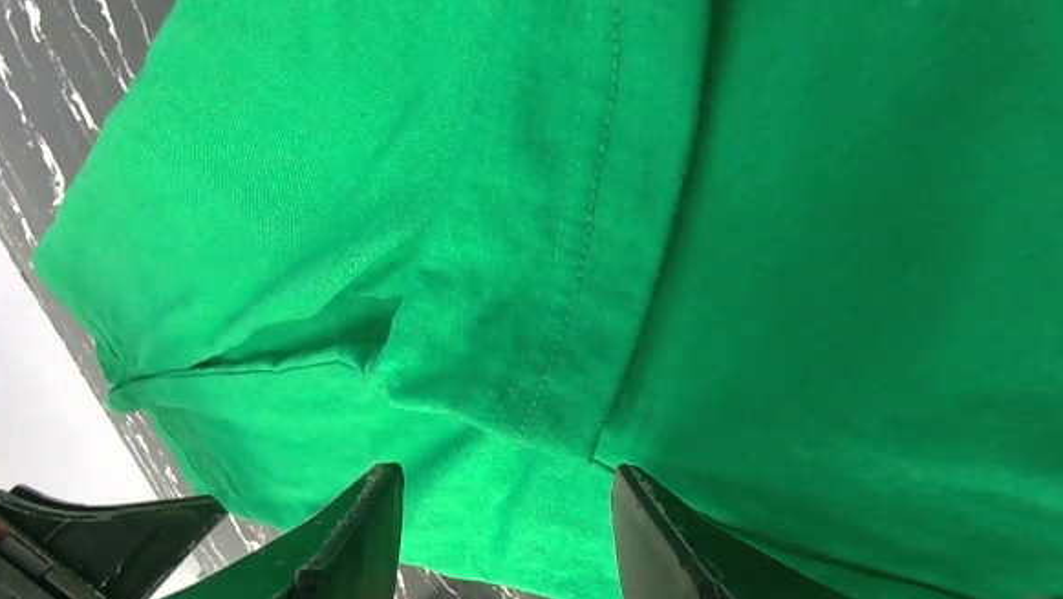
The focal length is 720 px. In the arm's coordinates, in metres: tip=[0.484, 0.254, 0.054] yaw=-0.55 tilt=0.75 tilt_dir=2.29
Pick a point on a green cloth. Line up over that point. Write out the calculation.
Green cloth: pixel (509, 218)
Spot straight below the gripper: (559, 437)
Gap right in the image ≈ -0.019 m
Gap up in the image ≈ 0.045 m
Image right, in the arm's axes = (cos(yaw), sin(yaw)) = (cos(-0.55), sin(-0.55)) = (0.853, -0.523)
Image up, in the arm's axes = (-sin(yaw), cos(yaw)) = (0.523, 0.853)
Move = gap right · image right + gap up · image up = -0.019 · (0.853, -0.523) + 0.045 · (0.523, 0.853) = (0.007, 0.048) m
Goal = tip + move = (0.484, 0.254) + (0.007, 0.048) = (0.491, 0.302) m
Distance to move = √(0.007² + 0.048²) = 0.049 m
Lined up before the move (within 0.02 m)? 0.049 ≥ 0.02, so no
